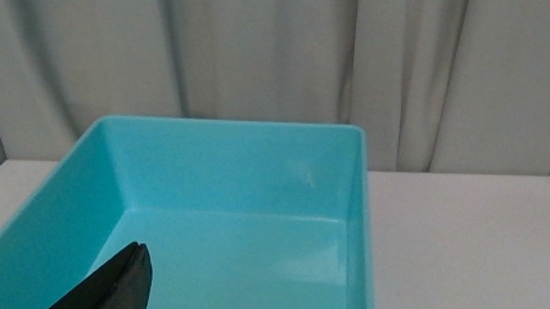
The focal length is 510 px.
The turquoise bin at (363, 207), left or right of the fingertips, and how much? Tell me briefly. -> 3 cm to the right, more or less.
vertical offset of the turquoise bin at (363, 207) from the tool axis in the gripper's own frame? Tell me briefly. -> Move 14 cm down.
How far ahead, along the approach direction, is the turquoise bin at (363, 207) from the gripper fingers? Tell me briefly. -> About 20 cm.
